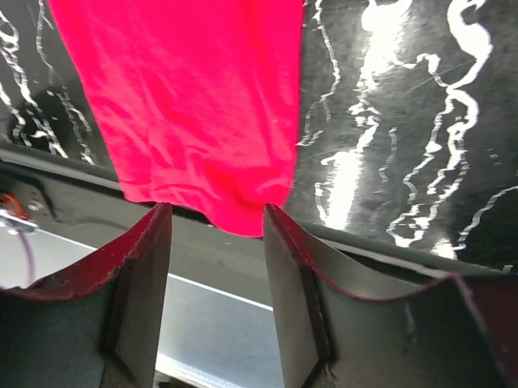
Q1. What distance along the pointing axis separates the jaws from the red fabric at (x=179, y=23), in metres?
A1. 0.133 metres.

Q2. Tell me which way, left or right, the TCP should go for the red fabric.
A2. Left.

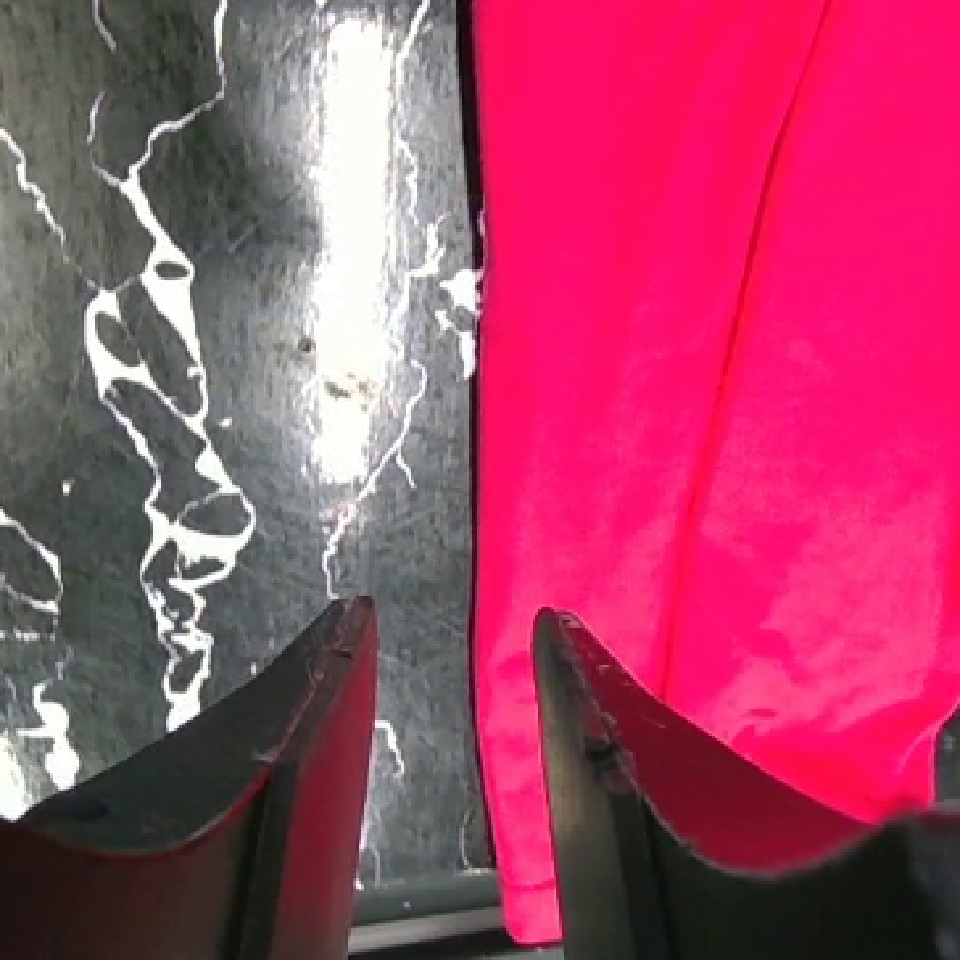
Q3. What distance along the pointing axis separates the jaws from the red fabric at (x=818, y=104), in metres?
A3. 0.135 metres.

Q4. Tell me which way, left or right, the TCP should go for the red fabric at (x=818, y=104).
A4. Right.

